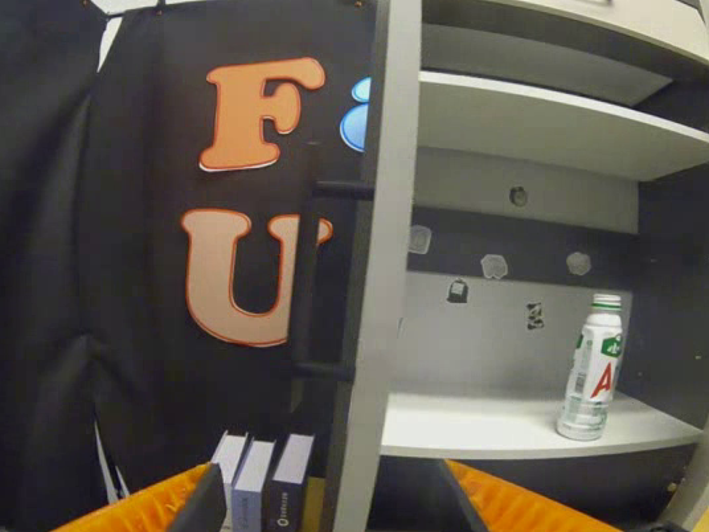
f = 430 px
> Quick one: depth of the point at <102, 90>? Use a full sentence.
The depth of the point at <102, 90> is 81.7 cm.
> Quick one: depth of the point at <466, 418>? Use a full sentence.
The depth of the point at <466, 418> is 50.2 cm.
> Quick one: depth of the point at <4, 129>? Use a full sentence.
The depth of the point at <4, 129> is 55.6 cm.
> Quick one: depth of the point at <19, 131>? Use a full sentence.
The depth of the point at <19, 131> is 59.4 cm.
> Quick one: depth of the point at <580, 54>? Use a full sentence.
The depth of the point at <580, 54> is 51.2 cm.
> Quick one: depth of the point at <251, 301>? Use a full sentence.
The depth of the point at <251, 301> is 86.0 cm.
